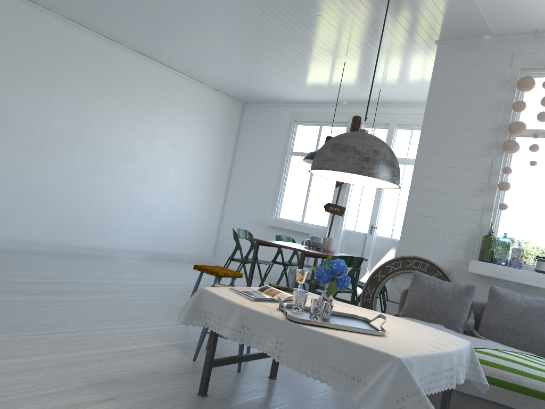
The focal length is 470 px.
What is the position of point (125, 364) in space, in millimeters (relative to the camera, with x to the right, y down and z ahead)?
(-1060, 1090, 3398)

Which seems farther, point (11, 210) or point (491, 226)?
point (11, 210)

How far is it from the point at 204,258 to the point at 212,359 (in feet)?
24.3

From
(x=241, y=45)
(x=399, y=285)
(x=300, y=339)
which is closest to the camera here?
(x=300, y=339)

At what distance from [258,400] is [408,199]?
3248 millimetres

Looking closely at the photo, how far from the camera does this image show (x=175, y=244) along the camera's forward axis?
32.0 feet

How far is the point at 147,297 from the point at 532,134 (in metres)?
4.68

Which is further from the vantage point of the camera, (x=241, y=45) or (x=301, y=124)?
(x=301, y=124)

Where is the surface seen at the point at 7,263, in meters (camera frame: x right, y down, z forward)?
(-3.44, 0.65, 6.11)

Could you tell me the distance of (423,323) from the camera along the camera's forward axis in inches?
173

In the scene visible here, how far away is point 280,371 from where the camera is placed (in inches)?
155

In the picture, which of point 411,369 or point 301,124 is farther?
point 301,124

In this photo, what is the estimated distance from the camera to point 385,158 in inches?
112

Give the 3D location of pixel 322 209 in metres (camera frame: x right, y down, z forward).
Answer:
(0.97, -0.07, 9.13)

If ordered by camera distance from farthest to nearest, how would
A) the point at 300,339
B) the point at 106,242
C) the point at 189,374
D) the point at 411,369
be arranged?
the point at 106,242 → the point at 189,374 → the point at 300,339 → the point at 411,369

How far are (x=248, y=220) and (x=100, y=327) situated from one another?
242 inches

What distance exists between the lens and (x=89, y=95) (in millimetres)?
7846

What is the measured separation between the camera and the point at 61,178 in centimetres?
769

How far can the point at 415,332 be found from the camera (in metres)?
2.96

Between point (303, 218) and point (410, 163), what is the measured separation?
7.69ft

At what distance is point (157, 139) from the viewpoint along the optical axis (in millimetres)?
9020

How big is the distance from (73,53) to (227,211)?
14.8 feet

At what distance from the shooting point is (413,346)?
252 centimetres
